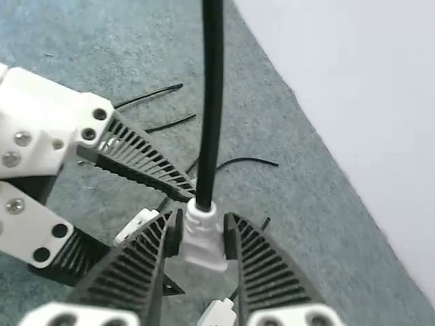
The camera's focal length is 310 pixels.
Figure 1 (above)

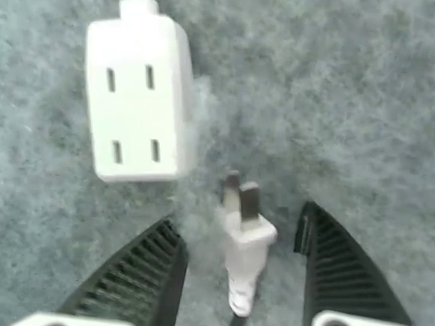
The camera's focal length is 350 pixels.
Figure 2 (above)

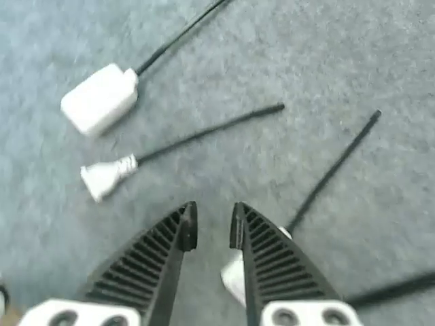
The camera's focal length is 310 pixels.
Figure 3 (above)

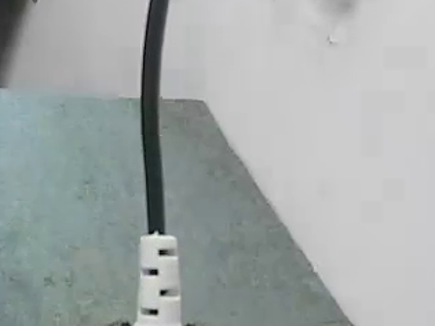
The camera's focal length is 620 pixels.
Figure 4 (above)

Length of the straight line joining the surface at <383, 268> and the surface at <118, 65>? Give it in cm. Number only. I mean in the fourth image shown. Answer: 61
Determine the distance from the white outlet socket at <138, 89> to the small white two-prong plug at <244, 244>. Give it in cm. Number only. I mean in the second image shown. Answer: 6
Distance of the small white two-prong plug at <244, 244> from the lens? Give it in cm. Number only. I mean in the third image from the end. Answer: 11
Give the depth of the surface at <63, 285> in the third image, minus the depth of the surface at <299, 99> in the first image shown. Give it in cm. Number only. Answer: -37
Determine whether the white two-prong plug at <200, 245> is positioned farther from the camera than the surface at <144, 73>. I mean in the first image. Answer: No.
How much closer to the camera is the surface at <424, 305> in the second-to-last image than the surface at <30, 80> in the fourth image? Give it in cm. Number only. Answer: 114
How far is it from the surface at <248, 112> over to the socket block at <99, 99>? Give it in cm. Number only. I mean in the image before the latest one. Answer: 12
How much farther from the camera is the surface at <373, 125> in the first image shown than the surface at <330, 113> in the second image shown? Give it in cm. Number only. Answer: 38
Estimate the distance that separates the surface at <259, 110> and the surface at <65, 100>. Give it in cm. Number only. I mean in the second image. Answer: 7
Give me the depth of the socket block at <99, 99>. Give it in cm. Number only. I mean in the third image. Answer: 23
